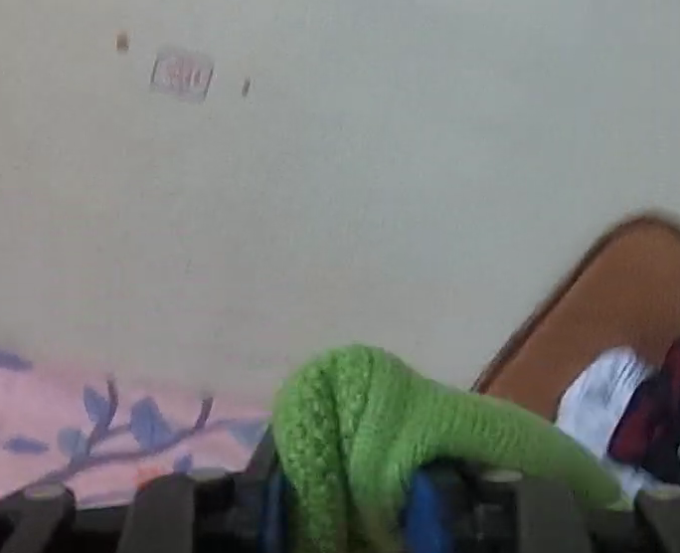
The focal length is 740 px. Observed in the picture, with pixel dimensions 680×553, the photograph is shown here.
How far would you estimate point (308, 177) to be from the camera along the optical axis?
18.37 inches

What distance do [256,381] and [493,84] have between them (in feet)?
0.833

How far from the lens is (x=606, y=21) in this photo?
18.94 inches

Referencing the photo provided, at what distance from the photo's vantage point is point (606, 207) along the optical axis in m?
0.544

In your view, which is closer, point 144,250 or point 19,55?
point 19,55

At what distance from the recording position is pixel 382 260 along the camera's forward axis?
0.505 meters

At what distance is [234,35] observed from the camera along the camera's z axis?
41.7cm

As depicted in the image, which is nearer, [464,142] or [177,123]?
[177,123]

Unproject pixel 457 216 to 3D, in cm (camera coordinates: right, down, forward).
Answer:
(8.1, -4.1, 50.8)

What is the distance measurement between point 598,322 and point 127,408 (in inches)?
14.40

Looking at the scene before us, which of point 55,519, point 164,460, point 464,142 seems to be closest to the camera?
point 55,519

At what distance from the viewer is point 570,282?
0.554 metres

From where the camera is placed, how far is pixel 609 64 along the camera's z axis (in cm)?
49.6

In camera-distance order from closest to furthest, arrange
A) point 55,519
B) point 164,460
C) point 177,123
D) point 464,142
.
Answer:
1. point 55,519
2. point 164,460
3. point 177,123
4. point 464,142

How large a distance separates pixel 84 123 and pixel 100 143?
0.016 m

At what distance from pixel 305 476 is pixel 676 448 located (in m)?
0.425

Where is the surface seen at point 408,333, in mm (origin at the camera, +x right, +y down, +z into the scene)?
(49, 41, 535)

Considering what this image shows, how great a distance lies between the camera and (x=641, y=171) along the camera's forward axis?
54.0cm

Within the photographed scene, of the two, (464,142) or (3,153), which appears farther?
(464,142)

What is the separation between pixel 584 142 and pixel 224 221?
0.262 meters

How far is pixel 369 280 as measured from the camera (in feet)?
1.667

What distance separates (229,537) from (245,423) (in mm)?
345

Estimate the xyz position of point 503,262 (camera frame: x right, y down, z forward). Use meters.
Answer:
(0.119, -0.010, 0.534)
